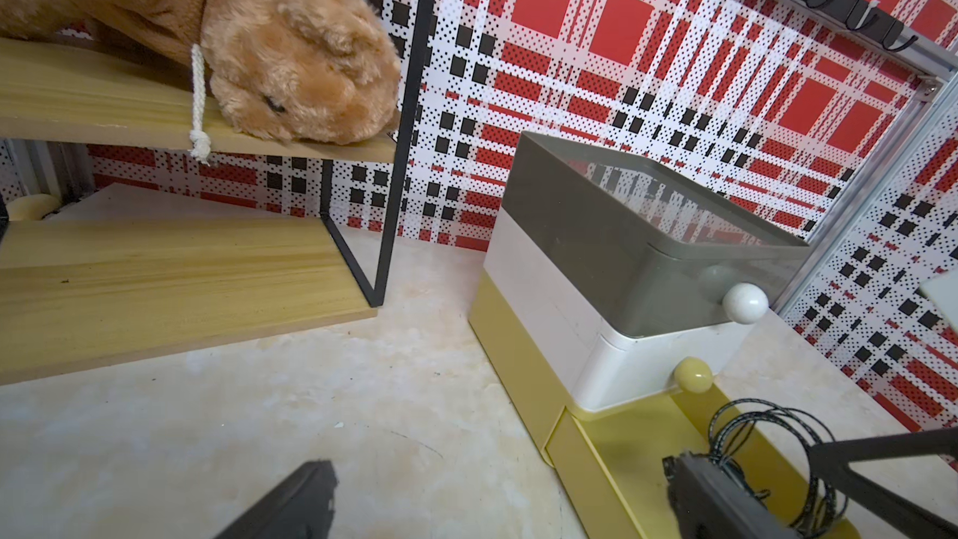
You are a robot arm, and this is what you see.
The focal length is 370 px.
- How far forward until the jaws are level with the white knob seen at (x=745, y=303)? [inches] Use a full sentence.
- Depth-wise, along the approach, the white knob seen at (x=745, y=303) lies in front of the fingers by 6.3 in.
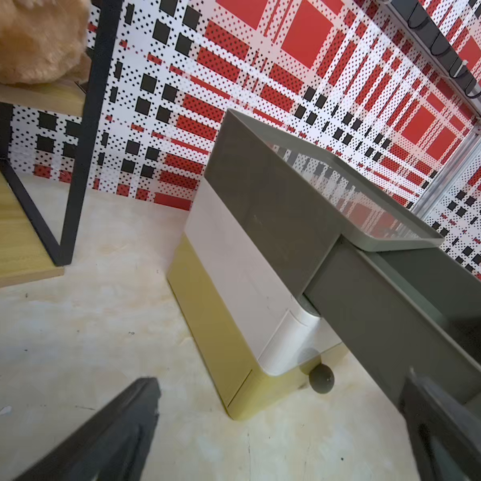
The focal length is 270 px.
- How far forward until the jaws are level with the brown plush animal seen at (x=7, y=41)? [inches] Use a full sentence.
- Depth-wise, along the approach, the brown plush animal seen at (x=7, y=41) lies in front of the fingers by 4.2 in.
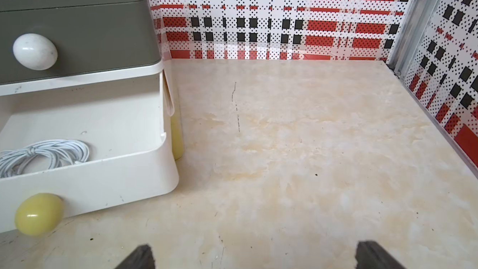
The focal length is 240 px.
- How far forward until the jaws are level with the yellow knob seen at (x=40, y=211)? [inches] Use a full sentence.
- Depth-wise, along the approach, the yellow knob seen at (x=40, y=211) lies in front of the fingers by 2.8 in.
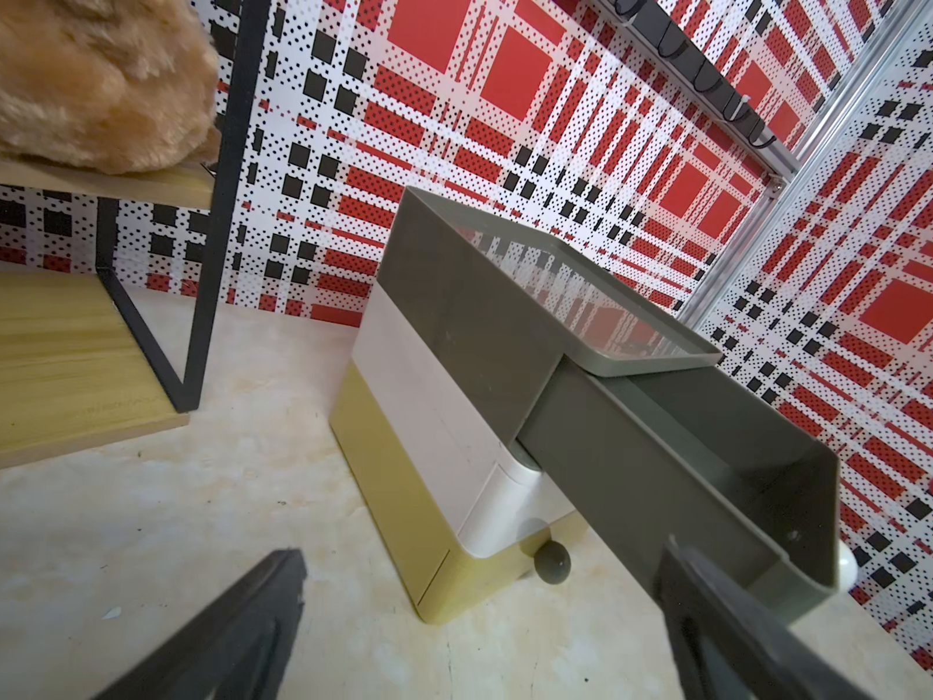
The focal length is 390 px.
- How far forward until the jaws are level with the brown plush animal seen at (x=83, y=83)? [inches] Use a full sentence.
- Depth-wise, along the approach, the brown plush animal seen at (x=83, y=83) lies in front of the fingers by 4.2 in.
